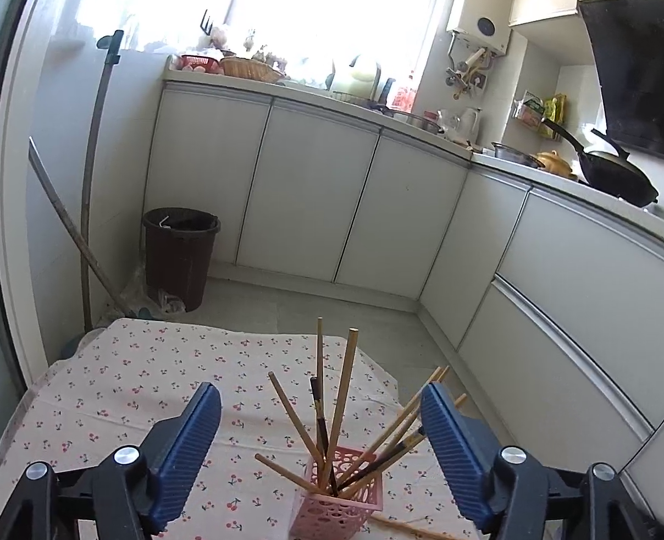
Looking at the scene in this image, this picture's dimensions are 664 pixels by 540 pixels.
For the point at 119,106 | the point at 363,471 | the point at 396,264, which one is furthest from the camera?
the point at 396,264

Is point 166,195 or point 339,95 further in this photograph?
point 339,95

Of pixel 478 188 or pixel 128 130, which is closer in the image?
pixel 128 130

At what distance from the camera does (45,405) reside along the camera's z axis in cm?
31.5

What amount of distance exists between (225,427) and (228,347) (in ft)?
0.583

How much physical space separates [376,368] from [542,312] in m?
0.526

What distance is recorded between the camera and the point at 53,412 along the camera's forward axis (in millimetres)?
311

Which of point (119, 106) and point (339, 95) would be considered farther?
point (339, 95)

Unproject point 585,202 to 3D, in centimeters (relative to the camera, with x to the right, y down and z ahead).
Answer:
(67.9, -19.9, 71.4)

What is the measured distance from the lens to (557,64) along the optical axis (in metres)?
1.327

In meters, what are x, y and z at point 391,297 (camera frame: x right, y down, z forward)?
(0.263, 0.121, 1.496)

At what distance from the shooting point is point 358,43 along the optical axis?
155.5 cm

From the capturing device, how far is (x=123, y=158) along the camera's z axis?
85.2 cm

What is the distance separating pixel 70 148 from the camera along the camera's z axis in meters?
0.528

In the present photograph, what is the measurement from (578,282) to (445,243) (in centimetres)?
70.2

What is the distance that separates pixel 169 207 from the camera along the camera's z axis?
1155mm

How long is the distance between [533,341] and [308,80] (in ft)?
5.116

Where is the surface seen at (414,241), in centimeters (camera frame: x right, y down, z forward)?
(34.2, -12.1, 138.9)

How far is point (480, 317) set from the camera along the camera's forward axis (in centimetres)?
108.6

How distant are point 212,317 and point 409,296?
86.0cm

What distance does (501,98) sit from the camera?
149.8cm

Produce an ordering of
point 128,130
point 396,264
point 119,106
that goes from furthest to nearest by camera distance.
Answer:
point 396,264 → point 128,130 → point 119,106

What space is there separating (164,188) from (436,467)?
1203 mm
